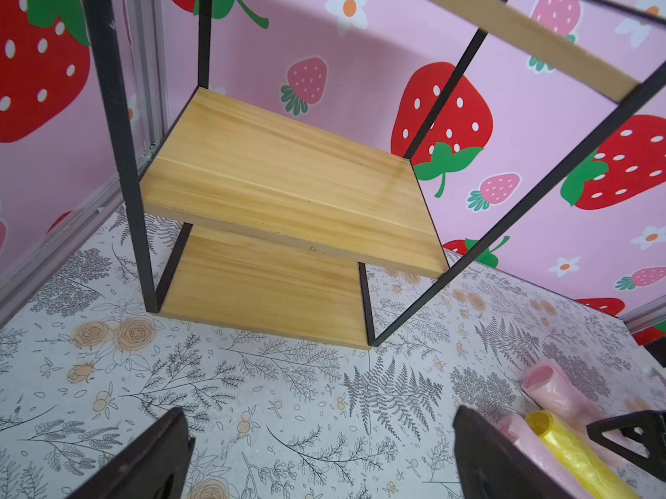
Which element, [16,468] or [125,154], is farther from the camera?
[16,468]

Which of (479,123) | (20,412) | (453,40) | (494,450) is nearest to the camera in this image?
(494,450)

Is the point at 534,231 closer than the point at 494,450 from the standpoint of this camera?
No

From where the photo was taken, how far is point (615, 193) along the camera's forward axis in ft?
1.746

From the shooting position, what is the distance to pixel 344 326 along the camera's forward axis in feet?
1.295

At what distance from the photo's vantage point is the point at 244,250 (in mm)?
427

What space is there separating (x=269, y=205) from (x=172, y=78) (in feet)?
1.144

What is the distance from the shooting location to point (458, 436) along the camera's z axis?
92 millimetres

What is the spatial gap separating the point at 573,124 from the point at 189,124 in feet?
1.860

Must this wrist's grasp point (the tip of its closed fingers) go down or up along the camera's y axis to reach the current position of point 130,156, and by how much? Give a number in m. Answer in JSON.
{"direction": "up", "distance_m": 0.110}

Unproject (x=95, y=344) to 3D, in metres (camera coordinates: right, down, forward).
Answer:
(-0.254, 0.095, 0.288)

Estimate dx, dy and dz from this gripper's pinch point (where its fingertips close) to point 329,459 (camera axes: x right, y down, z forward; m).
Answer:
(-0.002, 0.159, 0.201)

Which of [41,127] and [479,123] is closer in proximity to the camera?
[41,127]

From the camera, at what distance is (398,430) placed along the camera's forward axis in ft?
1.114

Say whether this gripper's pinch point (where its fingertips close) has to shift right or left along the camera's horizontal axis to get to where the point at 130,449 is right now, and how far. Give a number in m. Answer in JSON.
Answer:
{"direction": "left", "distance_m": 0.044}

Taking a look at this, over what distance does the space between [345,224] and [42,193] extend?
1.275ft

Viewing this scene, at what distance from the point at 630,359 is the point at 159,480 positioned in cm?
87.3

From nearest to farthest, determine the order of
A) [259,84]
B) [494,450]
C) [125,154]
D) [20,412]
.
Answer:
[494,450] < [125,154] < [20,412] < [259,84]

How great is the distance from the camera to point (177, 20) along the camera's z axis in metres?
0.388

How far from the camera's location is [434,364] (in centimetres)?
42.0

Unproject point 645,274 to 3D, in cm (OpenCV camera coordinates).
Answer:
(70.0, 5.3, 64.1)

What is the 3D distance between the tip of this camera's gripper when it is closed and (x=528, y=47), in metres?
0.183

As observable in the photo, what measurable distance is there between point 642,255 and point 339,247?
0.749 m

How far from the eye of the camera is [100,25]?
133mm

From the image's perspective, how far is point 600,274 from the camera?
65.7 centimetres

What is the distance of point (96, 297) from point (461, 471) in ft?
1.294

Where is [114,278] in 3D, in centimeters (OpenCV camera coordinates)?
(-27.2, 3.4, 34.0)
